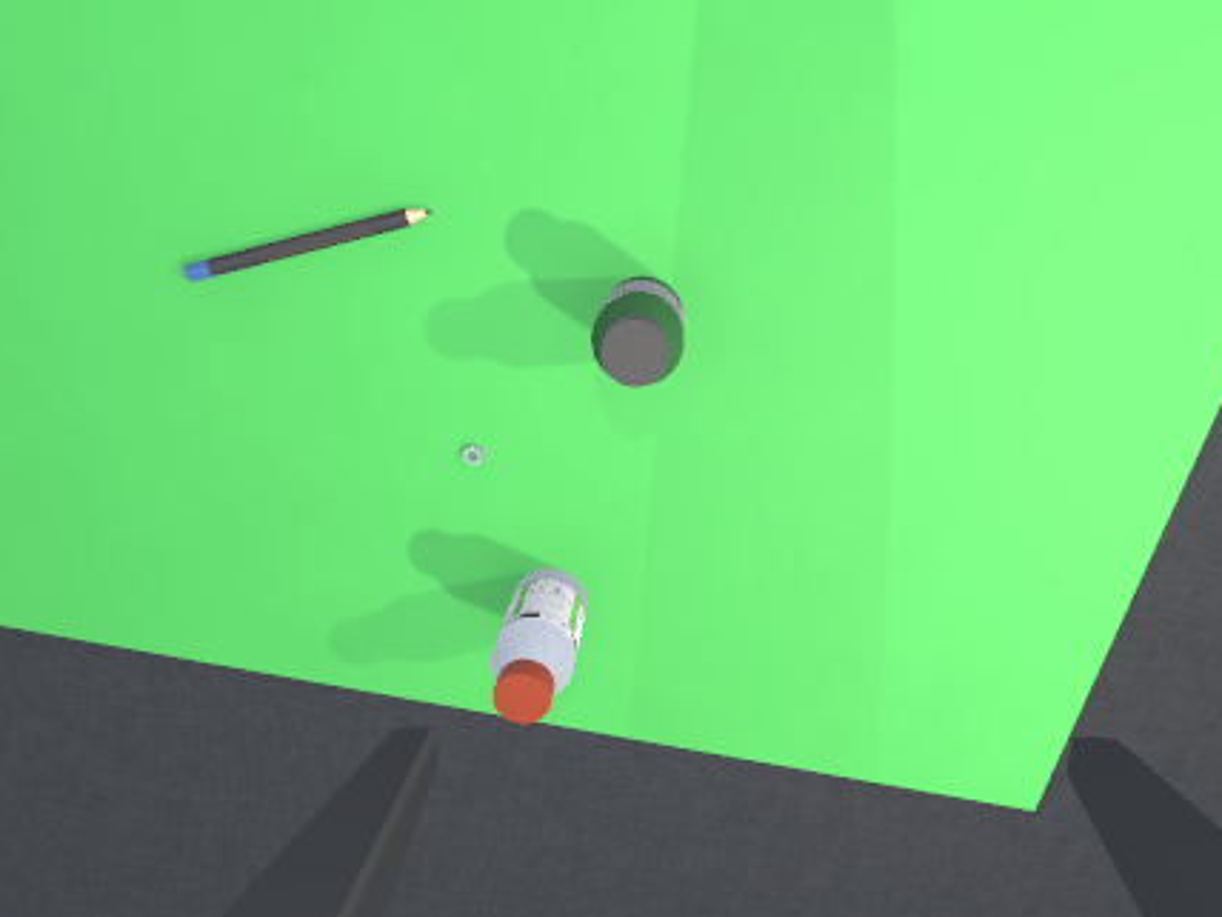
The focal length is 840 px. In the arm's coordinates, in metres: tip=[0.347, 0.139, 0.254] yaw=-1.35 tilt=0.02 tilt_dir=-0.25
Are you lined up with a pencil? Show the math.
Pencil: at (304, 244)
Where the gripper would land: (700, 327)
Error right in the image ≈ -0.205 m
Error up in the image ≈ 0.045 m
Image right, in the arm's axes = (cos(yaw), sin(yaw)) = (cos(-1.35), sin(-1.35)) = (0.219, -0.976)
Image up, in the arm's axes = (-sin(yaw), cos(yaw)) = (0.976, 0.219)
Move = error right × image right + error up × image up = -0.205 × (0.219, -0.976) + 0.045 × (0.976, 0.219) = (-0.001, 0.210) m
Goal = tip + move = (0.347, 0.139) + (-0.001, 0.210) = (0.346, 0.349) m
Length of the move = √((-0.001)² + 0.210²) = 0.210 m
Lined up (within 0.02 m)? 0.210 ≥ 0.02, so no
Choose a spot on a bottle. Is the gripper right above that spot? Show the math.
Bottle: at (640, 332)
Where the gripper would land: (700, 327)
Error right in the image ≈ -0.028 m
Error up in the image ≈ 0.014 m
Image right, in the arm's axes = (cos(yaw), sin(yaw)) = (cos(-1.35), sin(-1.35)) = (0.219, -0.976)
Image up, in the arm's axes = (-sin(yaw), cos(yaw)) = (0.976, 0.219)
Move = error right × image right + error up × image up = -0.028 × (0.219, -0.976) + 0.014 × (0.976, 0.219) = (0.008, 0.030) m
Goal = tip + move = (0.347, 0.139) + (0.008, 0.030) = (0.355, 0.169) m
Length of the move = √(0.008² + 0.030²) = 0.031 m
Lined up (within 0.02 m)? 0.031 ≥ 0.02, so no
